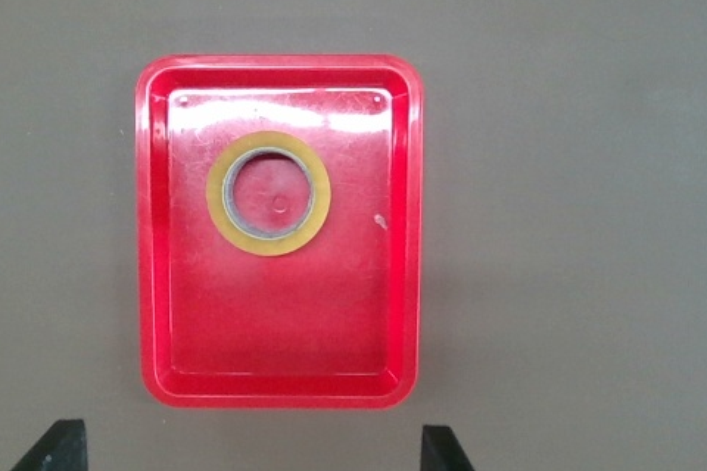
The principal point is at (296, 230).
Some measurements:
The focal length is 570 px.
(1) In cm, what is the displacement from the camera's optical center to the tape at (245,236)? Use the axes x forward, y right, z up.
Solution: (51.6, -4.7, -0.5)
